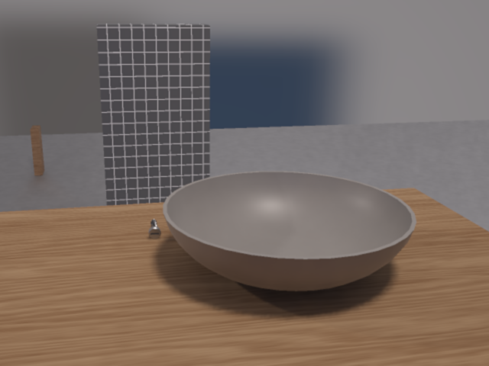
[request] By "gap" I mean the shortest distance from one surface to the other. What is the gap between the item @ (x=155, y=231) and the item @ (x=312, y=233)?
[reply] 1.4 in
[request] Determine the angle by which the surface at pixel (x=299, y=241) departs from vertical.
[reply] 88 deg
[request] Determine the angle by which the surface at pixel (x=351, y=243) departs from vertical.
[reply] 62 deg
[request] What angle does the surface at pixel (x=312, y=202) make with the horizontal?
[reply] 48 deg
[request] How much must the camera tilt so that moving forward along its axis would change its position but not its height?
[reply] 18 deg
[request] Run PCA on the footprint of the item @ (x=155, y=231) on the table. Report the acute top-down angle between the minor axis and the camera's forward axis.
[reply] 79 deg
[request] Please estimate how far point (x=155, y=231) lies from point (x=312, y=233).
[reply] 5.6 in
